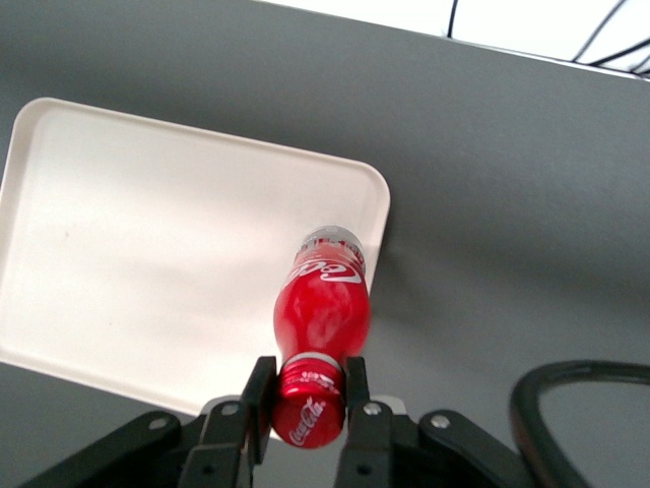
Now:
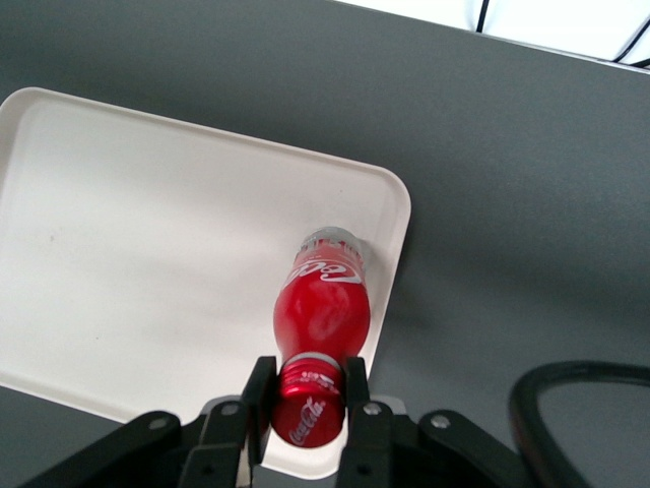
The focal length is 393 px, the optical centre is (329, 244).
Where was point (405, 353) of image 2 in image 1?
[389, 330]
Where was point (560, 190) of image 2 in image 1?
[525, 179]
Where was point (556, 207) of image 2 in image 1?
[522, 195]
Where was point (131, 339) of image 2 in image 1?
[141, 323]
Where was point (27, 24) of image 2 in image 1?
[39, 40]
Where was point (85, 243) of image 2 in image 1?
[97, 238]
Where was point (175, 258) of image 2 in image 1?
[179, 250]
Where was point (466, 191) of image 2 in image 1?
[441, 182]
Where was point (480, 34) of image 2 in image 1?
[451, 38]
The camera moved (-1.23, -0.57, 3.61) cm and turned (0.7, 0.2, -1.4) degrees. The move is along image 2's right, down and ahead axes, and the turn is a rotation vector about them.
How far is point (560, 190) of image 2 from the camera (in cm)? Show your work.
Same point in image 1: (525, 179)
Lens distortion: small
Without the rotation = (525, 179) rotated by (-0.7, -0.2, 1.4) degrees = (524, 189)
Parallax in x = 524 - 560 = -36 px
Pixels from centre = 524 - 329 = 195 px
Depth = (focal length * move right - pixels from centre * move ahead) / parallax = (393 * (-1.23) - 195 * 3.61) / (-36) = (-483.39 - 703.95) / (-36) = -1187.34 / (-36) = 33.0 cm
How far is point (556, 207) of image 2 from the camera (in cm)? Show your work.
Same point in image 1: (522, 195)
Lens distortion: small
Without the rotation = (522, 195) rotated by (-0.7, -0.2, 1.4) degrees = (521, 205)
Parallax in x = 521 - 556 = -35 px
Pixels from centre = 521 - 329 = 192 px
Depth = (focal length * move right - pixels from centre * move ahead) / parallax = (393 * (-1.23) - 192 * 3.61) / (-35) = (-483.39 - 693.12) / (-35) = -1176.51 / (-35) = 33.6 cm
